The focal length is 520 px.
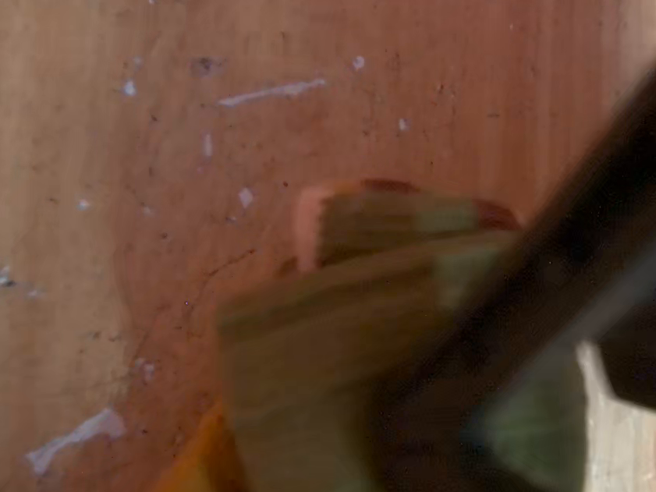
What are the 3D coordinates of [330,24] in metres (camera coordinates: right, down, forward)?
(0.001, -0.043, 0.109)

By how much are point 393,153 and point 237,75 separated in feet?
0.11

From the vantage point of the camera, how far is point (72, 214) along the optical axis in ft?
0.34

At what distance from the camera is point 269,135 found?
0.11 meters

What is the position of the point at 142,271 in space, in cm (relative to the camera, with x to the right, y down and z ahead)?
(-3.2, 0.4, 10.5)

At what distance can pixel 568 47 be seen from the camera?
0.12m

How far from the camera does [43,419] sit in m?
0.10

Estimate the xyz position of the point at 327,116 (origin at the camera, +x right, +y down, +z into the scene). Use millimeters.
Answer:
(1, -25, 109)

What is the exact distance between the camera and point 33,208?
10.3 cm

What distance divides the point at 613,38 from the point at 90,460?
13.9cm

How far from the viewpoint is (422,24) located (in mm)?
112

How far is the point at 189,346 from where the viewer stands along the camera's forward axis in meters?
0.11

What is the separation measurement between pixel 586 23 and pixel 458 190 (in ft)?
0.17

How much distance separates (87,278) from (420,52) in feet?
0.25

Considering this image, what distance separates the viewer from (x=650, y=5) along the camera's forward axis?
11.9 cm

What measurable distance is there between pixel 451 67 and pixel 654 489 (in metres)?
0.11

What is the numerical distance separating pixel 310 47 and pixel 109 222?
0.159ft

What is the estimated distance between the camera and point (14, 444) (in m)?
0.10
